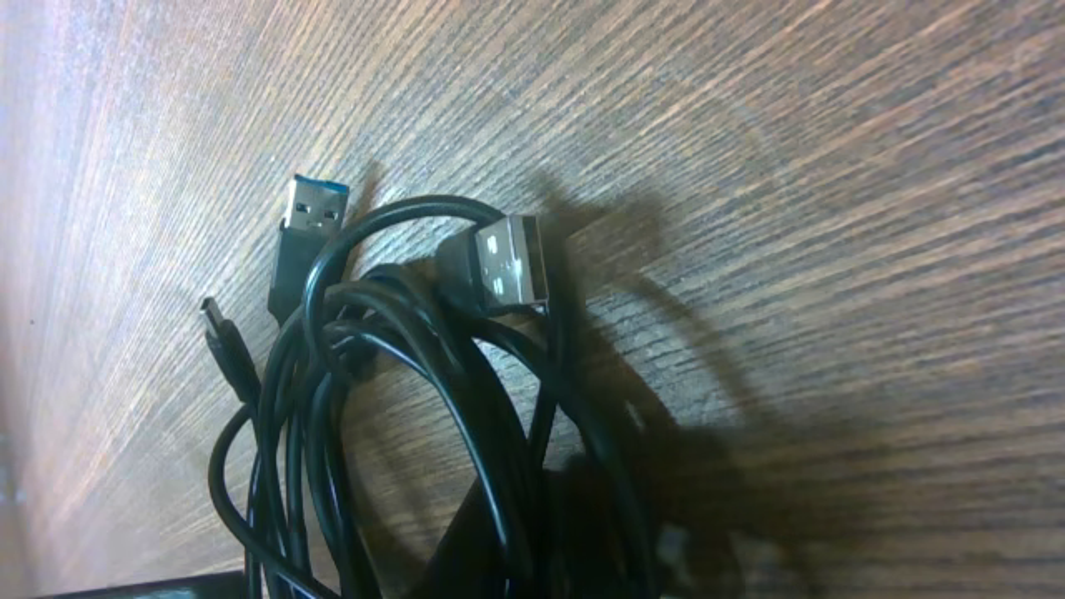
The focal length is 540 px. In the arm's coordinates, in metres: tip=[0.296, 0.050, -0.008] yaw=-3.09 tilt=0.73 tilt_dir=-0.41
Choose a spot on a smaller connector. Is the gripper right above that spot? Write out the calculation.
Smaller connector: at (490, 257)
Where the gripper would land: (545, 484)
Gap right in the image ~ -0.003 m
Gap up in the image ~ 0.041 m
Image right, in the arm's axes = (cos(yaw), sin(yaw)) = (cos(-3.09), sin(-3.09)) = (-0.999, -0.052)
Image up, in the arm's axes = (-sin(yaw), cos(yaw)) = (0.052, -0.999)
Move = gap right * image right + gap up * image up = -0.003 * (-0.999, -0.052) + 0.041 * (0.052, -0.999) = (0.005, -0.041) m
Goal = tip + move = (0.296, 0.050) + (0.005, -0.041) = (0.301, 0.009) m
Distance to move = sqrt(0.005**2 + (-0.041)**2) = 0.041 m
Lined up (within 0.02 m)? 0.041 >= 0.02, so no
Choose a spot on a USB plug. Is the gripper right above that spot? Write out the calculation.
USB plug: at (312, 223)
Where the gripper would land: (545, 484)
Gap right in the image ~ -0.064 m
Gap up in the image ~ 0.047 m
Image right, in the arm's axes = (cos(yaw), sin(yaw)) = (cos(-3.09), sin(-3.09)) = (-0.999, -0.052)
Image up, in the arm's axes = (-sin(yaw), cos(yaw)) = (0.052, -0.999)
Move = gap right * image right + gap up * image up = -0.064 * (-0.999, -0.052) + 0.047 * (0.052, -0.999) = (0.066, -0.044) m
Goal = tip + move = (0.296, 0.050) + (0.066, -0.044) = (0.362, 0.006) m
Distance to move = sqrt(0.066**2 + (-0.044)**2) = 0.079 m
Lined up (within 0.02 m)? 0.079 >= 0.02, so no
